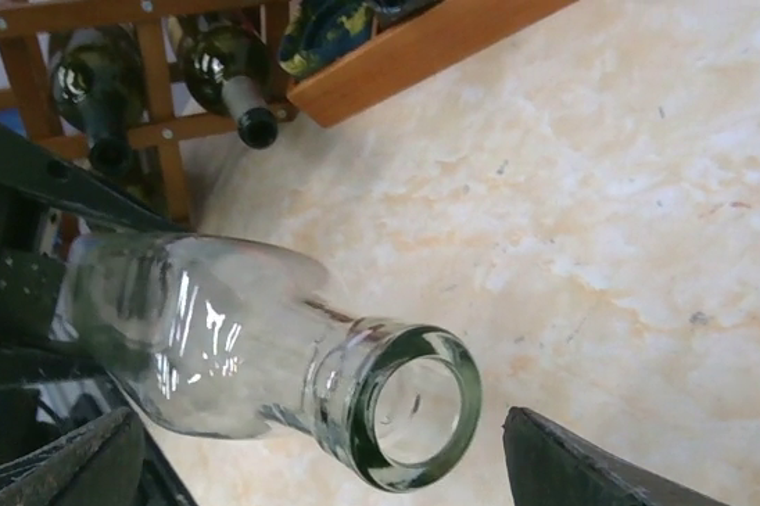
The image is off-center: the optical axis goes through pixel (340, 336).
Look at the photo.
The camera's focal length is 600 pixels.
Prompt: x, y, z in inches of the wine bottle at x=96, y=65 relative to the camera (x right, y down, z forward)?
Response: (-7.4, -8.2, 18.1)

